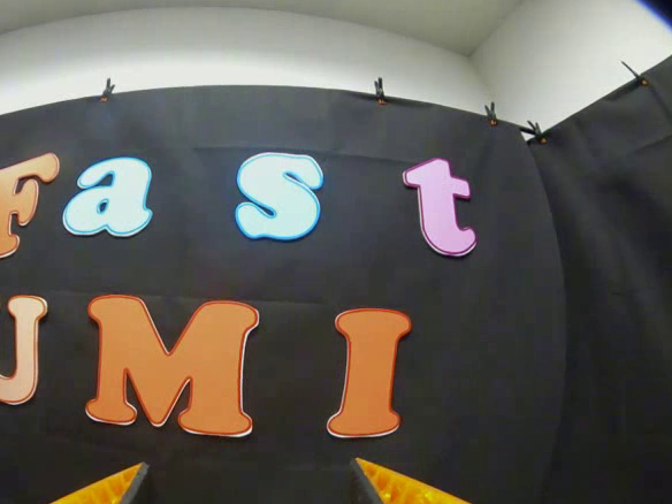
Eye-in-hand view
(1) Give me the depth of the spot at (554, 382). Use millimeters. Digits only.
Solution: 828
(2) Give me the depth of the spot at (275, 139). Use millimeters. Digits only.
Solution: 923
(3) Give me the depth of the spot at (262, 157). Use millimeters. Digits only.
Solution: 886
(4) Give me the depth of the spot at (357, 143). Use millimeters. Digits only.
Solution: 978
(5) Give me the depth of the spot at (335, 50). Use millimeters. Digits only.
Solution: 1744
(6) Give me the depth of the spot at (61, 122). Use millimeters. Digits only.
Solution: 840
